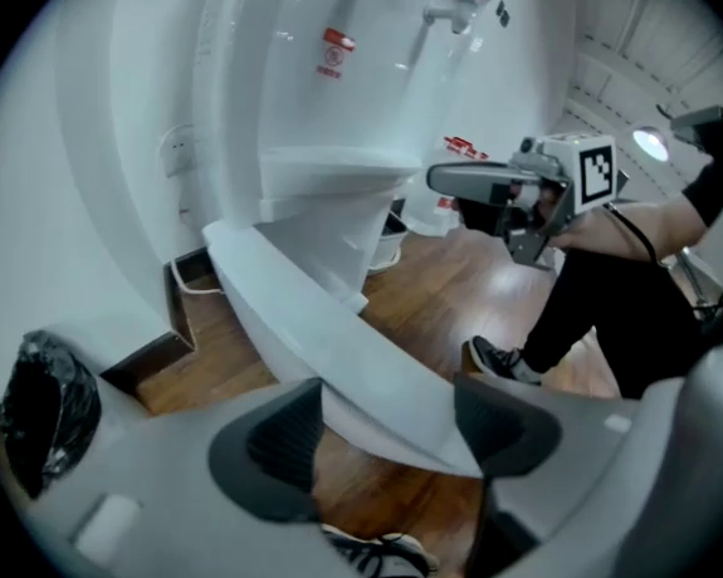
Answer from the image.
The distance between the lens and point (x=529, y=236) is 15.1 cm.
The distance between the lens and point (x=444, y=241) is 88.2 cm.
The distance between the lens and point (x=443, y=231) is 89.4 cm.
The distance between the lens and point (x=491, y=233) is 18.0 cm.
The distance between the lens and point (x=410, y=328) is 53.1 cm.
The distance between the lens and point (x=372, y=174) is 17.5 cm.
